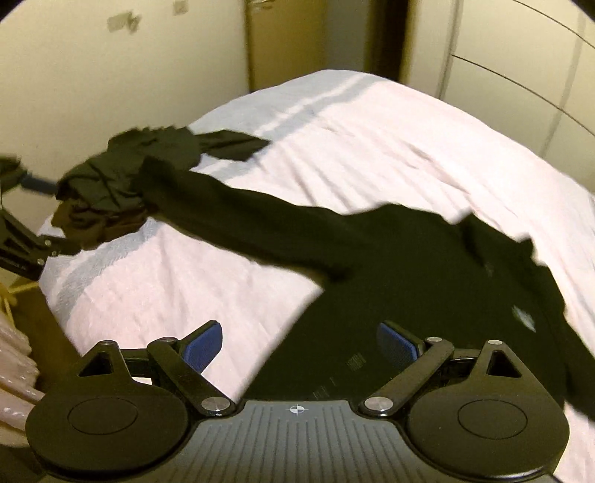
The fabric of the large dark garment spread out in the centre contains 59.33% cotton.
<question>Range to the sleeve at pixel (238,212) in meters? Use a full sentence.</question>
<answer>The range from the camera to the sleeve at pixel (238,212) is 0.476 meters.</answer>
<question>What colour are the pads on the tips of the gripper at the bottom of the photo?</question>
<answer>The pads on the gripper tips are blue.</answer>
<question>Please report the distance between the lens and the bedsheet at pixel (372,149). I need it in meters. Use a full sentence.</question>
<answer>From where the picture was taken, the bedsheet at pixel (372,149) is about 0.671 meters away.</answer>
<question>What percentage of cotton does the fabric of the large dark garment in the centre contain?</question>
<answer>59.33%</answer>
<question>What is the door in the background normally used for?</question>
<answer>Entering and leaving a room</answer>
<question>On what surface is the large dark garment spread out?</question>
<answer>A bed with a pale sheet</answer>
